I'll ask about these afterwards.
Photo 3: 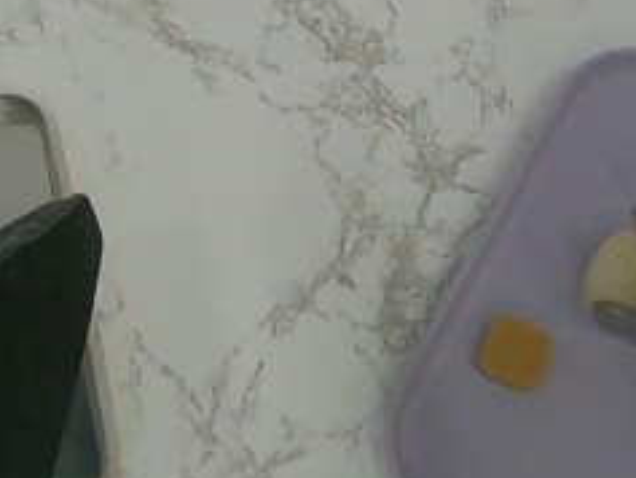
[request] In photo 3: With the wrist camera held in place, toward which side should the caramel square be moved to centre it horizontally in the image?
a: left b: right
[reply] a
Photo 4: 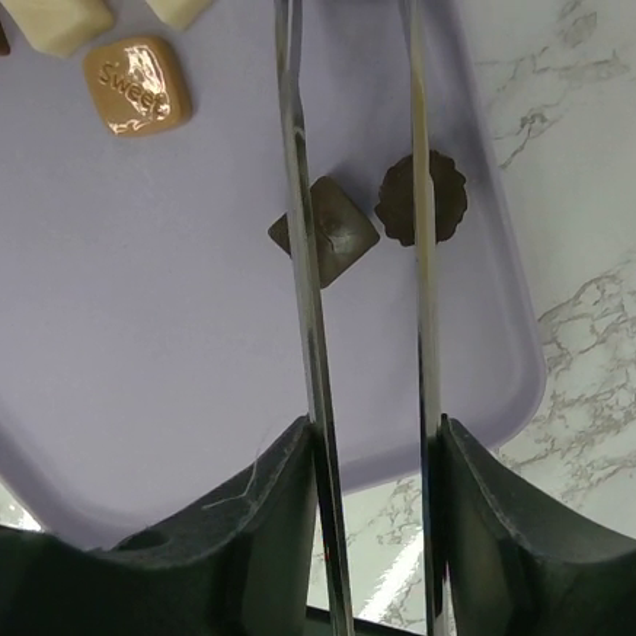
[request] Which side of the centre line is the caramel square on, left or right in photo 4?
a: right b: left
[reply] b
